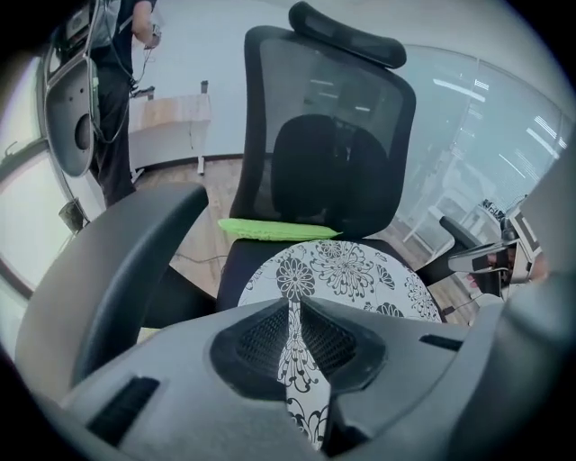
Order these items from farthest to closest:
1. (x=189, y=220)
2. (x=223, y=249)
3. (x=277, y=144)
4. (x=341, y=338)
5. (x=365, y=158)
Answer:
(x=223, y=249), (x=365, y=158), (x=277, y=144), (x=189, y=220), (x=341, y=338)

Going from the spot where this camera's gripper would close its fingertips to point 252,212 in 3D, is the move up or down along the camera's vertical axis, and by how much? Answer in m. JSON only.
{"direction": "up", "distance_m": 0.095}

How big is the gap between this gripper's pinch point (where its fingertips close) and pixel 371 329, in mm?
64

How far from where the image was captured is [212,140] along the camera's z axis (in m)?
1.544

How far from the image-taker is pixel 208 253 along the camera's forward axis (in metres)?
0.741

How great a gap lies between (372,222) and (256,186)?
35.4 centimetres

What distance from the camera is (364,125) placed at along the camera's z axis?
262 mm

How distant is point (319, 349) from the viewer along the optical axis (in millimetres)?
78

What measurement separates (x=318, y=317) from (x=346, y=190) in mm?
312

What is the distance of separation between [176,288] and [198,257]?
0.744 meters

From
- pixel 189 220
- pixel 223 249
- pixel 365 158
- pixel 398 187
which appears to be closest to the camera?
pixel 189 220

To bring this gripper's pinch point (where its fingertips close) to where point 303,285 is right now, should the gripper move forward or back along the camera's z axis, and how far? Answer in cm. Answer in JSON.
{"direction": "forward", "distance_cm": 13.1}

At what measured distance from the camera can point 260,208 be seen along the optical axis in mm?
296

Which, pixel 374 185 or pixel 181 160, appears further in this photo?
pixel 181 160

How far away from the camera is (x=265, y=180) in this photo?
0.265 metres

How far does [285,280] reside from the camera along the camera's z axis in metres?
0.240

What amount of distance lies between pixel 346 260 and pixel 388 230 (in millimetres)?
1302

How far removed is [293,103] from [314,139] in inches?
3.42

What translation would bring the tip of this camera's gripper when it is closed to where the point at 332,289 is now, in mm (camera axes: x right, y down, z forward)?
(70, 60, 136)

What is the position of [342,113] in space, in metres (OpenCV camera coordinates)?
(0.115, -0.267, 0.245)

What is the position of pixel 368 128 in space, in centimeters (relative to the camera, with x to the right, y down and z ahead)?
(18.9, -25.4, 26.5)

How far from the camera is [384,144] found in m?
0.286

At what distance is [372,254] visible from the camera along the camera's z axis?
31.7 centimetres

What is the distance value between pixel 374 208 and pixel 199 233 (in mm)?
992

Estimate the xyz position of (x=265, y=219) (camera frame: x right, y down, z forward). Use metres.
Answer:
(-0.064, -0.027, 0.318)

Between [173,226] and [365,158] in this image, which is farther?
[365,158]

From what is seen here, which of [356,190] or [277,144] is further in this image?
[356,190]
